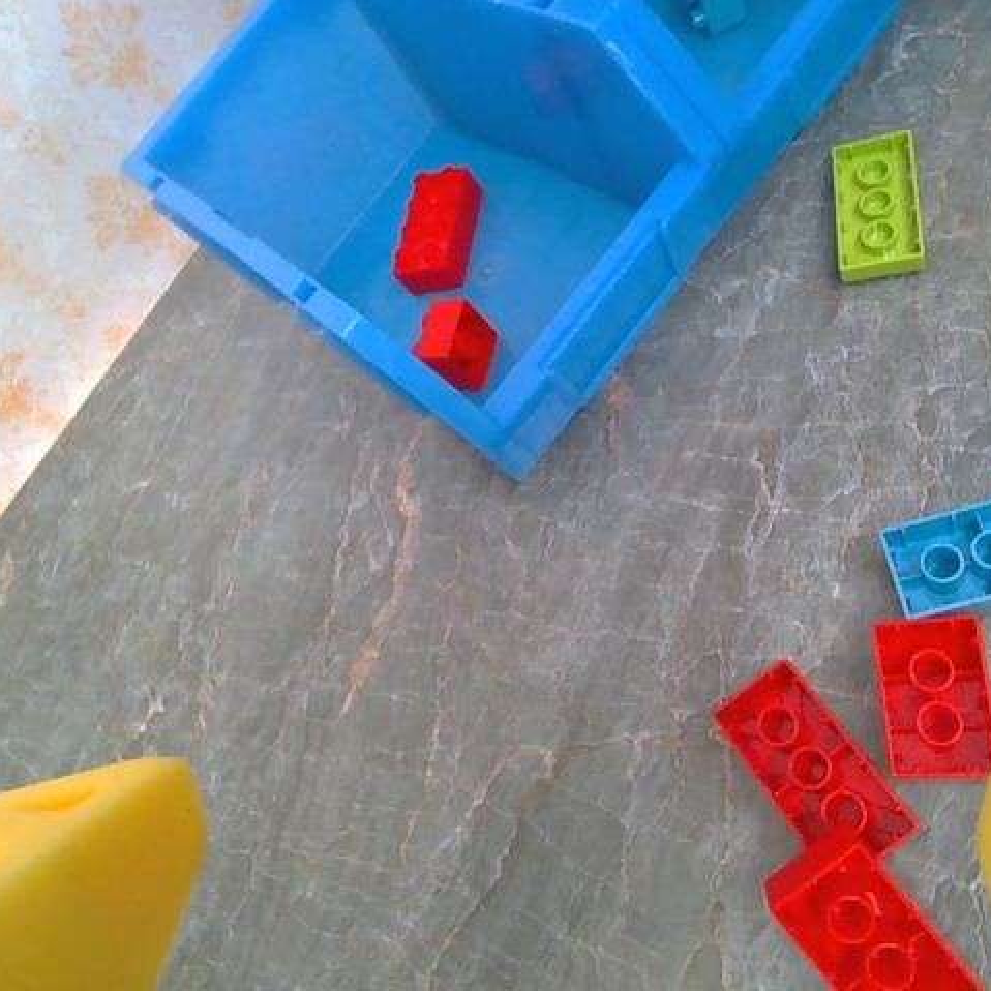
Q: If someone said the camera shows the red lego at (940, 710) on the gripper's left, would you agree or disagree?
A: disagree
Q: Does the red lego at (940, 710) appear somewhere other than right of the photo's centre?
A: no
